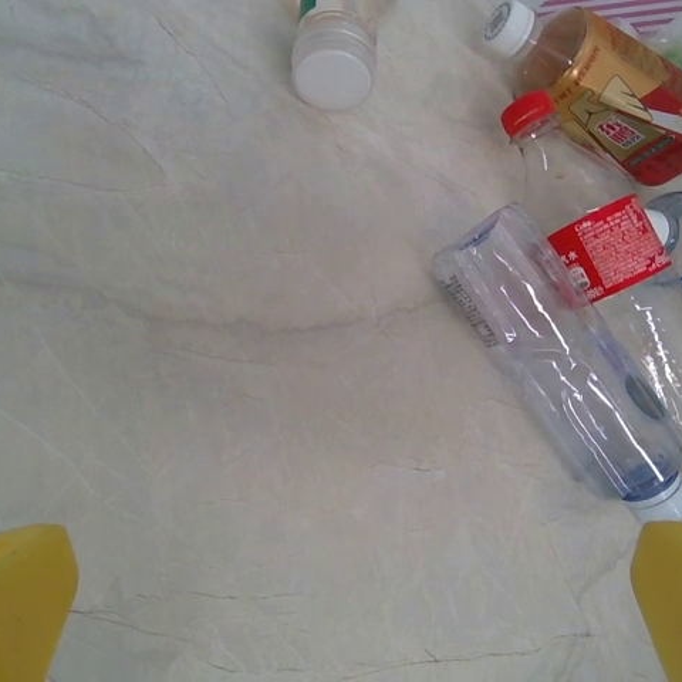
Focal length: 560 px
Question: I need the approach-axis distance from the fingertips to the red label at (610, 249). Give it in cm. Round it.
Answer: 22

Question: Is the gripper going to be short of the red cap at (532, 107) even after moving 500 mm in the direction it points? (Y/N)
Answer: N

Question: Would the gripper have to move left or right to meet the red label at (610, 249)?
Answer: right

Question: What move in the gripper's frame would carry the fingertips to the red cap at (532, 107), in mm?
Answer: 107 right / 54 up / 282 forward

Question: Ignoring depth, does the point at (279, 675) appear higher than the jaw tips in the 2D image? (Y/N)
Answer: N

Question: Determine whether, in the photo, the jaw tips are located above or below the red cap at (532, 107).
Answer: below

